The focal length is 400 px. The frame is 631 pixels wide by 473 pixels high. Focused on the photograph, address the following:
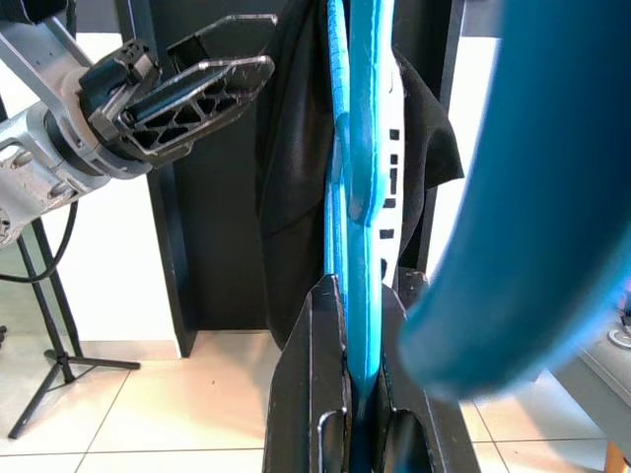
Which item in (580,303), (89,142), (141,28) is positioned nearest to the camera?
(580,303)

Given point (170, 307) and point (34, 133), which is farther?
point (170, 307)

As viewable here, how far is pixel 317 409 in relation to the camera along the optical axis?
0.062 metres

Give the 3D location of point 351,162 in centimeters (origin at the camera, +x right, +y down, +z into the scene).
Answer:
(0.6, -1.0, 6.2)

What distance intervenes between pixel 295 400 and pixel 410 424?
0.061 ft

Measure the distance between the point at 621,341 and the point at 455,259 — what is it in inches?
43.50

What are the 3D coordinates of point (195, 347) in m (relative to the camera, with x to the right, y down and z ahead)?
(-0.382, 0.380, 1.264)

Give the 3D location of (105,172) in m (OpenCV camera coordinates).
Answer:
(-0.116, -0.030, 0.218)

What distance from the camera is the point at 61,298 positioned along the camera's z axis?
109.3 centimetres

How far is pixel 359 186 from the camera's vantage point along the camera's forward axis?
6.2 centimetres

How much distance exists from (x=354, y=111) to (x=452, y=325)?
35mm

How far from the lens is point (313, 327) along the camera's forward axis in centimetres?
7.6

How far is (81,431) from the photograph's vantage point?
1006 mm

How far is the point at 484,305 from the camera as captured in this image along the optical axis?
52mm

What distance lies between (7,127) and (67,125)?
4.4 centimetres

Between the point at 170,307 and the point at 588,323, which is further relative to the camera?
the point at 170,307

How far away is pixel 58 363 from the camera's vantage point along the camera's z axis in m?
1.080

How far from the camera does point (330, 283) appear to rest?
90mm

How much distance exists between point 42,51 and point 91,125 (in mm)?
40

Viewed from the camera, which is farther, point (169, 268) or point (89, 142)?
point (169, 268)

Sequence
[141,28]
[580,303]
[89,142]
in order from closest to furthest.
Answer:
1. [580,303]
2. [89,142]
3. [141,28]

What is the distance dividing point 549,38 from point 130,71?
0.628ft

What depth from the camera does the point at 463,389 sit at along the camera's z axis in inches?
2.21
